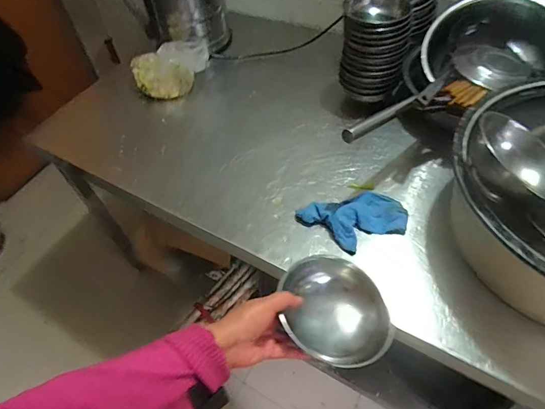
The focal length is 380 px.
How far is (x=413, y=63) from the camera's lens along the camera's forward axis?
93.1 centimetres

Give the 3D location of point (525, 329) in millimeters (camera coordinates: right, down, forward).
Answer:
(455, 225, 693)

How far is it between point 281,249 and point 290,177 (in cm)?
18.7

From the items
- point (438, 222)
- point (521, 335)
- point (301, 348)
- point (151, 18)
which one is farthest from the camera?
point (151, 18)

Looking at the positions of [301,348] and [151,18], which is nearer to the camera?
[301,348]

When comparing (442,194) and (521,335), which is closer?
(521,335)

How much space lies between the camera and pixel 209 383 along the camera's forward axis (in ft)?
1.42

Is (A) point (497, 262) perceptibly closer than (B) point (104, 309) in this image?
Yes

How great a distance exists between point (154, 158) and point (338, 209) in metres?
0.49

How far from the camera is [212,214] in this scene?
0.85 metres

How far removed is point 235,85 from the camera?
1.13 meters

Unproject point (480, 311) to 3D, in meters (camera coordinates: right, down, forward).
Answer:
(0.409, 0.210, 0.754)

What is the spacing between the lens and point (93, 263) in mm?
1804

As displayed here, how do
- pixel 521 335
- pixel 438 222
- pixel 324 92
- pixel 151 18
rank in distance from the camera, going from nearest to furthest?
pixel 521 335 → pixel 438 222 → pixel 324 92 → pixel 151 18

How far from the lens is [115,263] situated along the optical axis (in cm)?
183.3

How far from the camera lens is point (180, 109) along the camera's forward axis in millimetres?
1090

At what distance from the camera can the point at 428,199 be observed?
0.81 meters

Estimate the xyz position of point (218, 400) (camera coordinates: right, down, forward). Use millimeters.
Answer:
(-66, 240, 470)

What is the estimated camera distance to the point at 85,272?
179.9cm

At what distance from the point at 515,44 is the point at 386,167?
1.255 ft

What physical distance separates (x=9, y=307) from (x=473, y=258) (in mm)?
1851

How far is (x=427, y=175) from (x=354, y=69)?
29.9 cm

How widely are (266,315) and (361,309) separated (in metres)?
0.15
